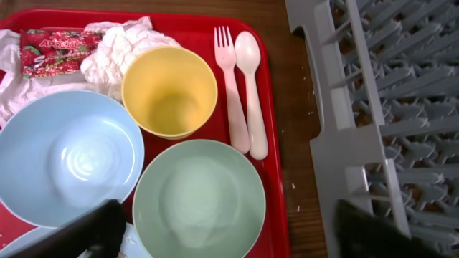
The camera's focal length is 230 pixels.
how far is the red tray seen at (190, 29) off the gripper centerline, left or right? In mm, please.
49 mm to the left

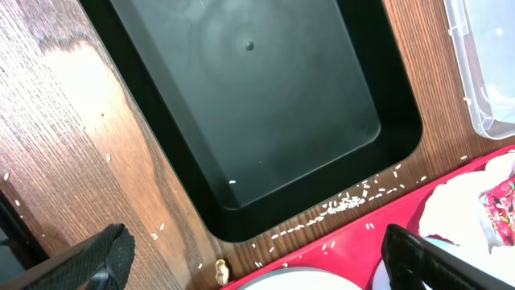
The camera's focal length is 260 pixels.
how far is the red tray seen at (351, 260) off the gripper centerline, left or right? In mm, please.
95 mm to the right

